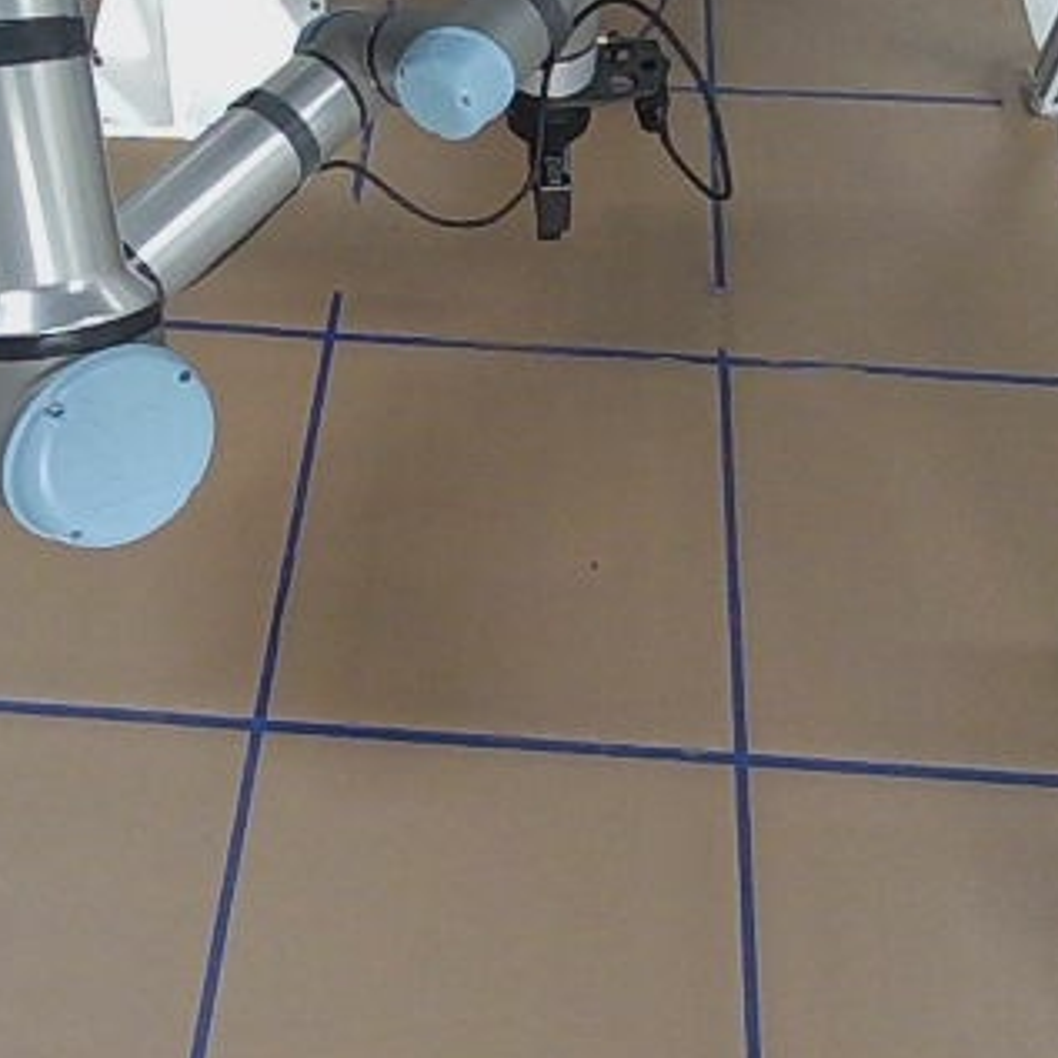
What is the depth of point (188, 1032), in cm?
89.2
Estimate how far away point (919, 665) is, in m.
1.055
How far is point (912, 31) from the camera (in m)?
1.525
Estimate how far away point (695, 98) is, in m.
1.459
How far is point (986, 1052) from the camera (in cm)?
88.6
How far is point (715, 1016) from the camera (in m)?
0.899
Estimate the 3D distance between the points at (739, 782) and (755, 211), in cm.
63.2
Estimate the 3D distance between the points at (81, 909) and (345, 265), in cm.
66.1
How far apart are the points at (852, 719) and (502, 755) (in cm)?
29.4
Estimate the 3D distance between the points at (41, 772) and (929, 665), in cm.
74.6
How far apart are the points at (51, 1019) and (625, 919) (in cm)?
42.8
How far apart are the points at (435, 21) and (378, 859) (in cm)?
63.7
